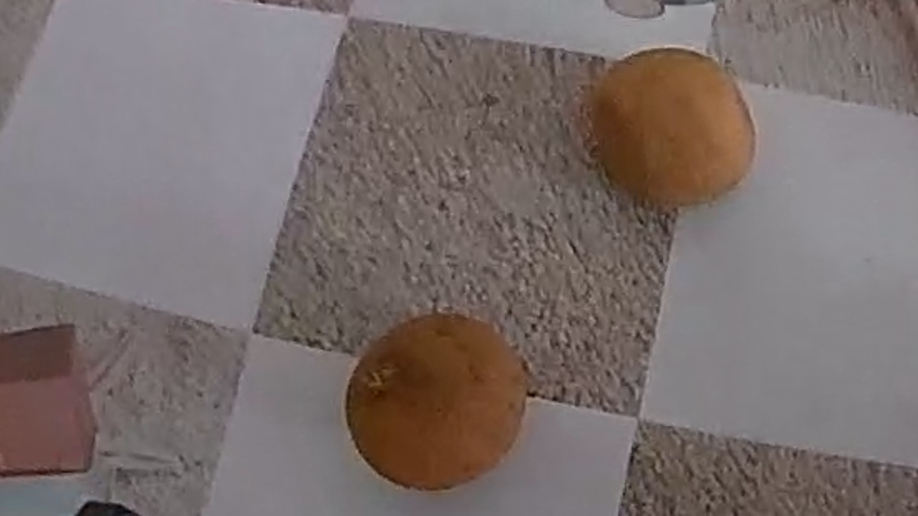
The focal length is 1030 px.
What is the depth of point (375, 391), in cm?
14.3
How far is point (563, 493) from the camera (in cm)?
15.8
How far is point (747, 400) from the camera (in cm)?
16.1
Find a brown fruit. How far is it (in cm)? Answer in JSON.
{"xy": [435, 400], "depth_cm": 14.1}
